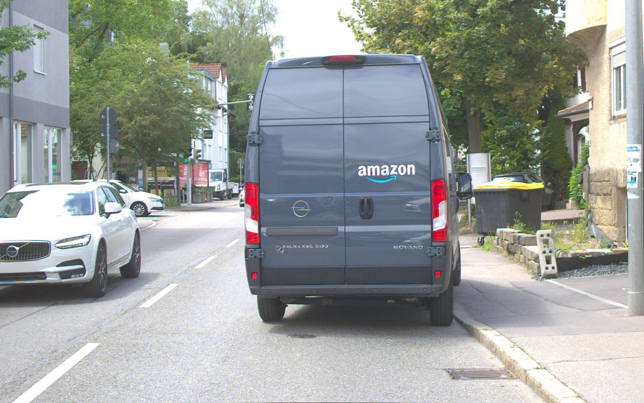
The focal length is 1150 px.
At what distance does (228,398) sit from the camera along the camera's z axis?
8044 mm

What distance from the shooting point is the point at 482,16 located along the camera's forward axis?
2890cm

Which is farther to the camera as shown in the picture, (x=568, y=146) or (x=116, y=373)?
(x=568, y=146)

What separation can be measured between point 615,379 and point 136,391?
3.41 meters

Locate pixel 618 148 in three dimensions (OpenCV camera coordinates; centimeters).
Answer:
(616, -100, 2375)

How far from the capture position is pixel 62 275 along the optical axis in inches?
564

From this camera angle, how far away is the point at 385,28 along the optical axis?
99.9 feet

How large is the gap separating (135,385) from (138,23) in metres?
52.7

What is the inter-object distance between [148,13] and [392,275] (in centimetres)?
5203

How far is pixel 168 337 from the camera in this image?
1105cm

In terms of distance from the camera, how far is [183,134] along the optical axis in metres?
57.3

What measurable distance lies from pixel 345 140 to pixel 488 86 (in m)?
18.2

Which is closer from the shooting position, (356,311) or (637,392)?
(637,392)

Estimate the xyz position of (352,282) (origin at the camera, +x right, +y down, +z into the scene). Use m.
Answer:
(0.31, 0.81, 10.94)

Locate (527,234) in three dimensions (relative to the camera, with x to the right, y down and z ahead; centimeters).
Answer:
(353, 62, 1955)

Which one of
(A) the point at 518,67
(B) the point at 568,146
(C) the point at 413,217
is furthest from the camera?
(B) the point at 568,146

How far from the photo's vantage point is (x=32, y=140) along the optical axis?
33.4 metres

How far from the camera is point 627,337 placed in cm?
1000

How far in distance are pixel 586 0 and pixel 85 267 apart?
46.1 ft

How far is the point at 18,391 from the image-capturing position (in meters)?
8.22

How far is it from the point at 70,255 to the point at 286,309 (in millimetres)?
3877

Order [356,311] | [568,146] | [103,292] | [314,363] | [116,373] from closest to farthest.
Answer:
[116,373] < [314,363] < [356,311] < [103,292] < [568,146]
